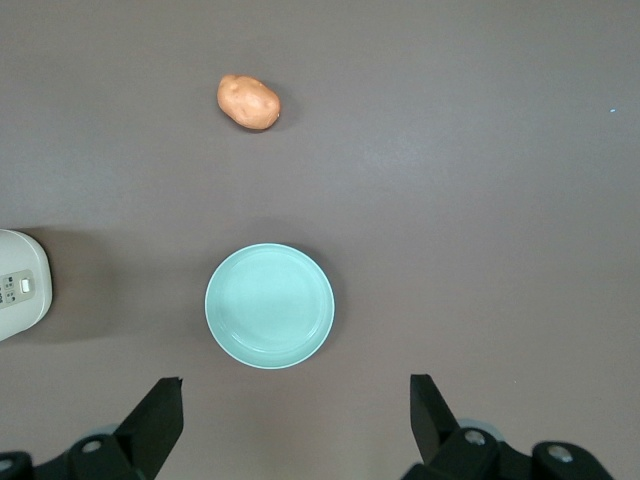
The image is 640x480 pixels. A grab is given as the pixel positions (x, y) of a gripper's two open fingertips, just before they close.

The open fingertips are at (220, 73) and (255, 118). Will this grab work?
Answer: No

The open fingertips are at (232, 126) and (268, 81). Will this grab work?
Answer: Yes

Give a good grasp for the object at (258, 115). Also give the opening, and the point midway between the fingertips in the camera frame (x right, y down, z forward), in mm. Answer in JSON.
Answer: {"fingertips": [[233, 129], [264, 78]], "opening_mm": 85, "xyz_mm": [-109, -197, 554]}

